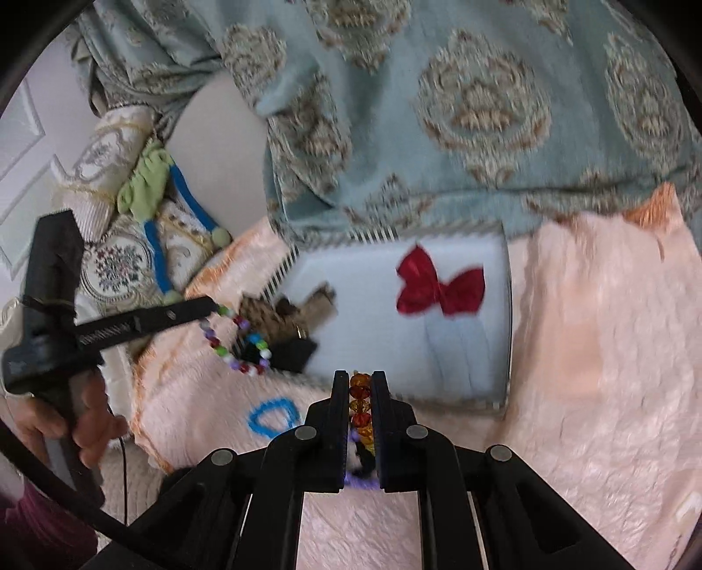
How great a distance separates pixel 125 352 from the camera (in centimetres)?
48.1

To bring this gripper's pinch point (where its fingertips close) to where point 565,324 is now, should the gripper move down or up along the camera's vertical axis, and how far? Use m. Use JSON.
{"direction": "up", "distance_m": 0.024}

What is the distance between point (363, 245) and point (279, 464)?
36.4 cm

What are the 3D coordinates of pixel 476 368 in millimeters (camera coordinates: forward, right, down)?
(191, 95, 45)

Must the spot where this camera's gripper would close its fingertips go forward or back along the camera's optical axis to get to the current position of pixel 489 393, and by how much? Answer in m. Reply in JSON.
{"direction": "forward", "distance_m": 0.053}

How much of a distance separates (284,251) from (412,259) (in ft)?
1.059

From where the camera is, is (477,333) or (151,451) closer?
(477,333)

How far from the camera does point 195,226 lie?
2.556 ft

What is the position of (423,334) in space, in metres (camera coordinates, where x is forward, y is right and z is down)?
(0.274, 0.072, 0.024)

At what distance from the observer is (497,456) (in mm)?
62

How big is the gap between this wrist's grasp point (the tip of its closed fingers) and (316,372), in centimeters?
17.8

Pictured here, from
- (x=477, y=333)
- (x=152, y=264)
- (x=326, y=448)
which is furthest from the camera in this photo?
(x=152, y=264)

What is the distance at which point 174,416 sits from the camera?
34.2 centimetres

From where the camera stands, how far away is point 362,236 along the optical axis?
38.5 cm

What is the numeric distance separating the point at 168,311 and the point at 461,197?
399mm

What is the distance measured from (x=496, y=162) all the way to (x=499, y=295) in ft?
0.703

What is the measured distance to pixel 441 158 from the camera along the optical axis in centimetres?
35.0

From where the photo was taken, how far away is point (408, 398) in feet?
0.665

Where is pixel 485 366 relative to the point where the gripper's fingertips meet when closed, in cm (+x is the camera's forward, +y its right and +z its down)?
(6.0, 10.0, 0.6)

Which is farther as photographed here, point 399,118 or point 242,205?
point 242,205

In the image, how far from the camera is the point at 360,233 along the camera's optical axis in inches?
15.07

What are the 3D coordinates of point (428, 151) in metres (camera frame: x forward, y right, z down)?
(0.354, 0.116, -0.248)

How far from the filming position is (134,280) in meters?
0.612

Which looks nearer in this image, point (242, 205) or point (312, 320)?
point (312, 320)

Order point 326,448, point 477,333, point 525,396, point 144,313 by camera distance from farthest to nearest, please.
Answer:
point 477,333, point 525,396, point 144,313, point 326,448

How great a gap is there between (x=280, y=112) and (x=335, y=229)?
0.260 m

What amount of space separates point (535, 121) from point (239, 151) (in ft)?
2.143
